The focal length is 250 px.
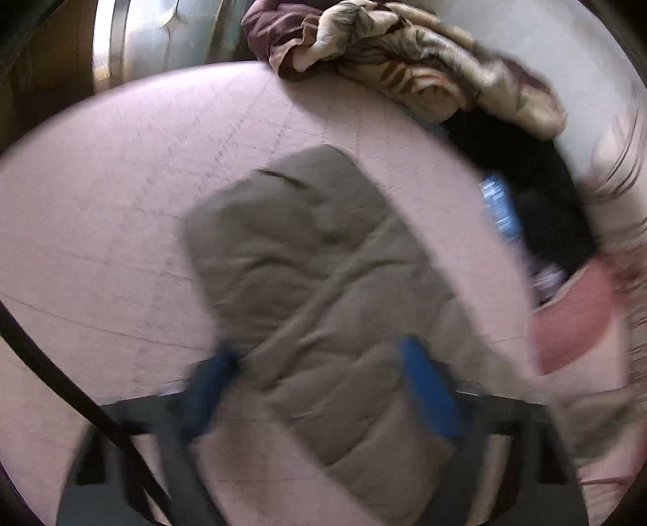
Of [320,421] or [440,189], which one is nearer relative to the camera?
[320,421]

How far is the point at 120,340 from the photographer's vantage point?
7.9 centimetres

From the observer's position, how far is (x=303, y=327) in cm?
11.3

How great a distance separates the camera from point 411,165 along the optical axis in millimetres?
197

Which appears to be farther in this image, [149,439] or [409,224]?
[409,224]

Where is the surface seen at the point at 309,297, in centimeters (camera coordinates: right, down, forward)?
(-0.6, 1.3, 12.0)

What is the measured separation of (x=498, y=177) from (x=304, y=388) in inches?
13.70

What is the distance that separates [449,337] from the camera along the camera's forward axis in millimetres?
145

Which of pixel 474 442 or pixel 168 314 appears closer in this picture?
pixel 474 442

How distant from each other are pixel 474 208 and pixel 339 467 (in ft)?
0.82

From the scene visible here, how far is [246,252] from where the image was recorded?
0.381 ft

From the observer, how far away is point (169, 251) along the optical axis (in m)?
0.10

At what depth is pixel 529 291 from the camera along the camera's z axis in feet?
0.75

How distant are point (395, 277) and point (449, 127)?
0.27 metres

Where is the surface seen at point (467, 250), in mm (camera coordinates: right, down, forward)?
(125, -18, 188)

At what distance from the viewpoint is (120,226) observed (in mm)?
94

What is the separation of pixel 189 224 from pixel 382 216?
11.6 cm
